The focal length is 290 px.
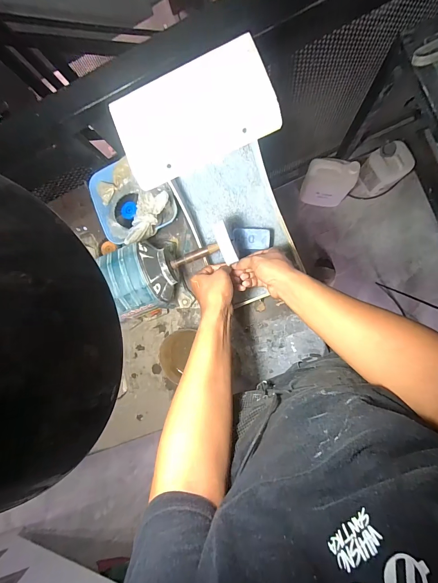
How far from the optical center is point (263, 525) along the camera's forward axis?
25.4 centimetres

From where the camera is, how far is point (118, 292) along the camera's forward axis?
514 mm

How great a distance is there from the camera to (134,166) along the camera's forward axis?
35.7cm

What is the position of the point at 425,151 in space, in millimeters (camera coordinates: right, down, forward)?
(737, -498, 1033)

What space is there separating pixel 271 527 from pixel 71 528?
66.75 inches

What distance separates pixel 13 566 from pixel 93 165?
1.57 m

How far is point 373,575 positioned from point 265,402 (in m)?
0.23

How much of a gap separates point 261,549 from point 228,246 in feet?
1.34

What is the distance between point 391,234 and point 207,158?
3.958 ft

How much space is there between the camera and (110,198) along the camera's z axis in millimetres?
681

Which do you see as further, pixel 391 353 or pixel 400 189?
pixel 400 189

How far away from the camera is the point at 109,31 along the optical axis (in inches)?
68.57

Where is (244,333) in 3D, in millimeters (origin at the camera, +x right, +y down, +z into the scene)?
(59, 97, 662)

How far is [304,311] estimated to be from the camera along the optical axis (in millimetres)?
447

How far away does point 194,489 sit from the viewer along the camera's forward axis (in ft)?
1.09

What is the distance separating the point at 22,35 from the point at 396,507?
6.100 ft

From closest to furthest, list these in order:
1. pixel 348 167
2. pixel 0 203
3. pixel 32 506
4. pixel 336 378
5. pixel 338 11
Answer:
pixel 0 203 < pixel 336 378 < pixel 338 11 < pixel 348 167 < pixel 32 506

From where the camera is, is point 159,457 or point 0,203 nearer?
point 0,203

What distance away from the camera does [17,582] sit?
1057 mm

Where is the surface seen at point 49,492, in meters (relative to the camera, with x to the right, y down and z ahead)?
(-0.881, 1.049, 1.511)

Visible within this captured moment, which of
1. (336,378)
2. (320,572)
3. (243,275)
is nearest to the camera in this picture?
(320,572)

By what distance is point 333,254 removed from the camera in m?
1.32
